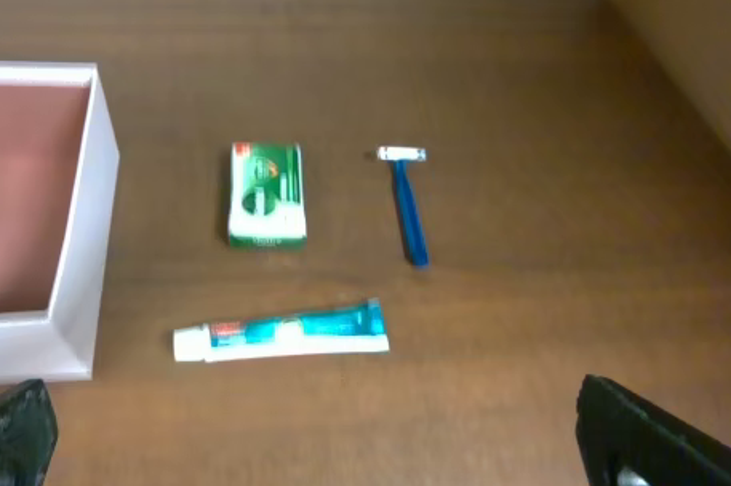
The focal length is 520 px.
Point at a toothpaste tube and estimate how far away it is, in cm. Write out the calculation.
Location: (344, 330)
Edges: (175, 342), (382, 325)
Apparent size = sqrt((382 - 175)^2 + (342 - 325)^2) = 208 px
Physical size: about 14.3 cm
Distance = focal length * physical size / apparent size = 520 * 14.3 / 208 = 35.8 cm
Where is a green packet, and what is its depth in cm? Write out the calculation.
Location: (266, 203)
Edges: (231, 195), (301, 195)
Apparent size = 301 - 231 = 70 px
Physical size: about 5.4 cm
Distance = focal length * physical size / apparent size = 520 * 5.4 / 70 = 40.1 cm
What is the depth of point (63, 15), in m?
0.539
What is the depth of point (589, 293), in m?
0.415
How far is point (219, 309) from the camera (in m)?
0.370
